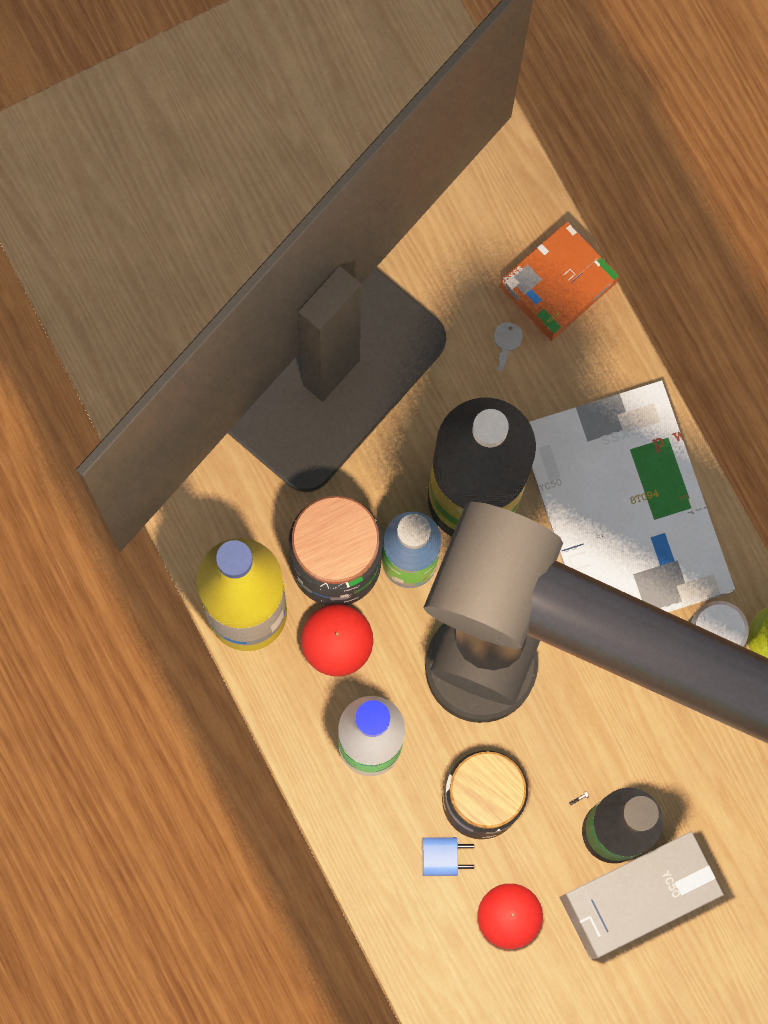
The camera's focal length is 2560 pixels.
Question: From where this photo was taken, how far away is the point at <310, 402>? Give it in m. Leave out the unit.
Answer: 2.49

Question: For this image, determine the depth of the monitor at <317, 309>. Give it in m. Leave out the unit.
Answer: 2.22

Question: Determine whether the point at <409, 497> is located at a distance greater than 1.1 m from the camera.
Answer: yes

Question: distance from camera to the book at <629, 499>? Give it in m. Leave out the unit.
Answer: 2.47

Question: Tell me if the jar at <335, 550> is nearer to the camera than 1 m.
Answer: no

Question: how far apart the jar at <335, 550> and the key at <507, 340>
Give it in m. Leave out the unit.
Answer: 0.31

Question: Find the depth of the key at <507, 340>. Give it in m. Leave out the unit.
Answer: 2.51

Question: Quick one: depth of the point at <492, 107>? Give it in m. Leave out the unit.
Answer: 2.31

